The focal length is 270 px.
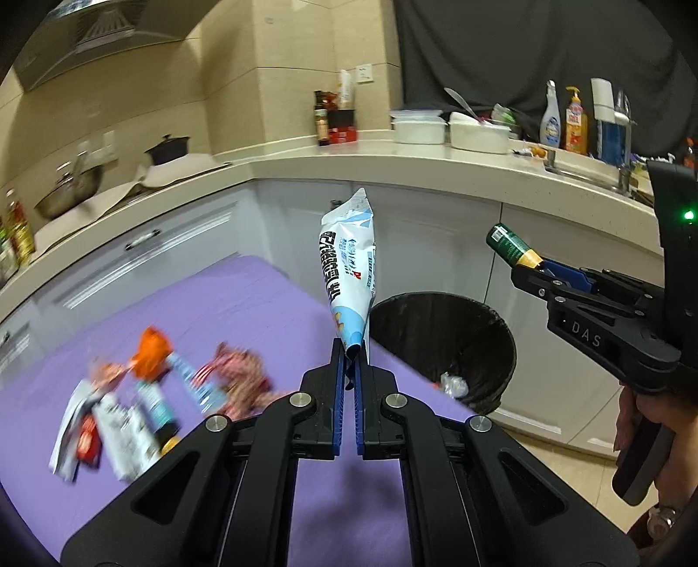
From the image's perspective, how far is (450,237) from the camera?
20.60 inches

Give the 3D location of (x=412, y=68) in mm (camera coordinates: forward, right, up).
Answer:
(870, 268, 923)

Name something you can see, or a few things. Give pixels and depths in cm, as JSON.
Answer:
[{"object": "round black-lined bin", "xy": [440, 344], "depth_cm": 52.2}]

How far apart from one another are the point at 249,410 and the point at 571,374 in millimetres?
658

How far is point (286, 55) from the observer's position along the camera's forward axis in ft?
2.508

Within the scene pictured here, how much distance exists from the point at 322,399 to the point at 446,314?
47.2cm

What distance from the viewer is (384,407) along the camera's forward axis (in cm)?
7.6

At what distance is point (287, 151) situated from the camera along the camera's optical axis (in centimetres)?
93.8

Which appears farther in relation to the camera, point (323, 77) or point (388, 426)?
point (323, 77)

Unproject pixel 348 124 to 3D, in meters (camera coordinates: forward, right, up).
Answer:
(1.034, -0.007, 0.692)

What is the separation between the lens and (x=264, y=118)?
2.703 ft

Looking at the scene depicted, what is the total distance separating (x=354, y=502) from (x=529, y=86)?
1.184 meters

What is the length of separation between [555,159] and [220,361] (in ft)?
3.307

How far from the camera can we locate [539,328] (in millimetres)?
467

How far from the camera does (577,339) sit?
0.309 ft

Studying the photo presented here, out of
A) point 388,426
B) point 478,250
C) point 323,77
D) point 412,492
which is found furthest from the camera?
point 323,77

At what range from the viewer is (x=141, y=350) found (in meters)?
0.198
